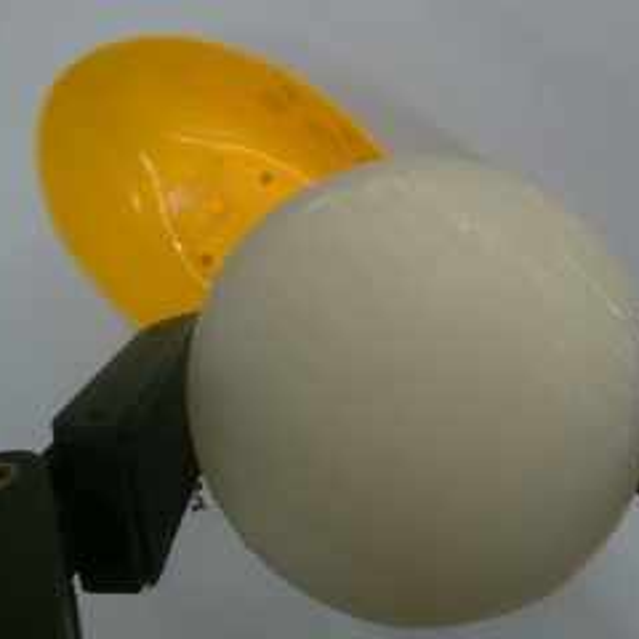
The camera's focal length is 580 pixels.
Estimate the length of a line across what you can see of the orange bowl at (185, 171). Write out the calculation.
Actual size: about 7.6 cm
Opposite edges: (64, 244), (278, 67)
Size in the image = sqrt((278 - 64)^2 + (244 - 67)^2) = 278 px
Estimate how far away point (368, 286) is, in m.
0.076
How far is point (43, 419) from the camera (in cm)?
20.5
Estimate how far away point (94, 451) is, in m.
0.066
